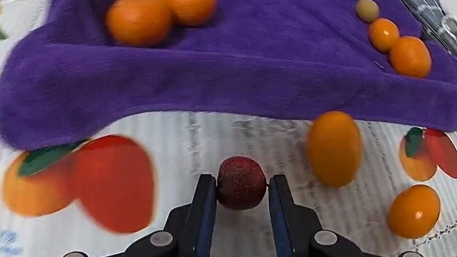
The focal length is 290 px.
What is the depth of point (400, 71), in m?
0.227
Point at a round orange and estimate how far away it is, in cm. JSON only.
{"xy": [140, 19], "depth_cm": 16.1}
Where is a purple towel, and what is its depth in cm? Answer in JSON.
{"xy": [284, 47], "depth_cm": 21.9}
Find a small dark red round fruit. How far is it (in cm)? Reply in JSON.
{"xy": [242, 183], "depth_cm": 11.6}
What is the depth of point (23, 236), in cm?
9.4
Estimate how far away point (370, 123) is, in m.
0.198
